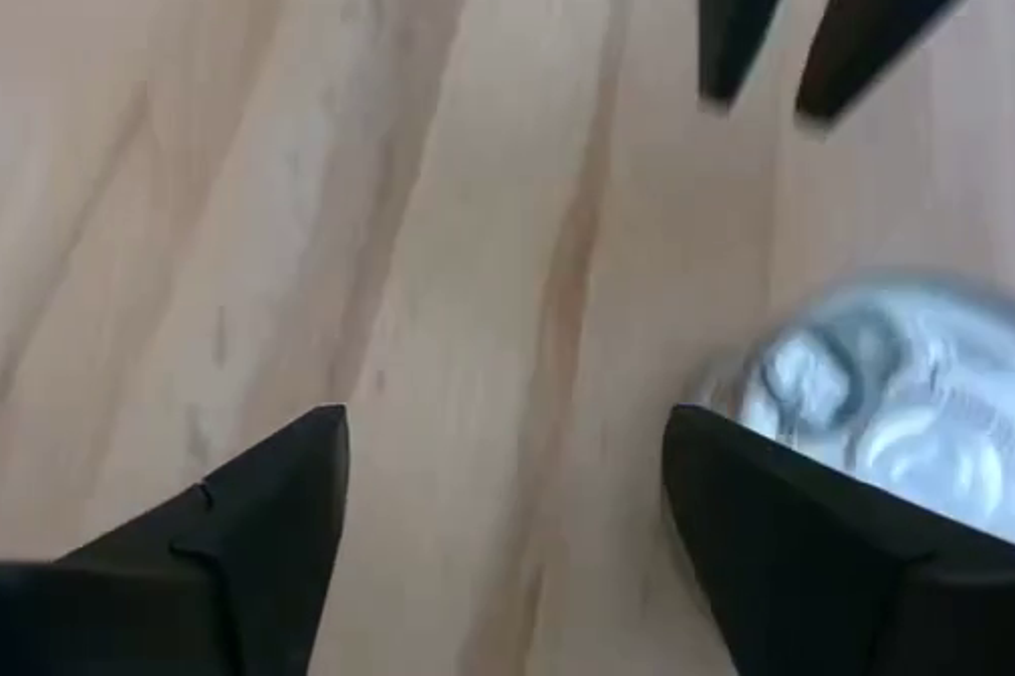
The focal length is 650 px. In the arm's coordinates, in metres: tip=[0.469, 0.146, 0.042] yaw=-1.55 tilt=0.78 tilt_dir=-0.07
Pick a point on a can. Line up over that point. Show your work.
Can: pixel (913, 383)
Spot straight below the gripper: (471, 468)
Error right in the picture ≈ 0.081 m
Error up in the picture ≈ 0.011 m
Picture right, in the arm's axes = (cos(yaw), sin(yaw)) = (cos(-1.55), sin(-1.55)) = (0.021, -1.000)
Picture up, in the arm's axes = (-sin(yaw), cos(yaw)) = (1.000, 0.021)
Move = error right * picture right + error up * picture up = 0.081 * (0.021, -1.000) + 0.011 * (1.000, 0.021) = (0.013, -0.081) m
Goal = tip + move = (0.469, 0.146) + (0.013, -0.081) = (0.482, 0.065) m
Length of the move = sqrt(0.013^2 + (-0.081)^2) = 0.082 m
Lined up to begin with (within 0.02 m)? 0.082 >= 0.02, so no
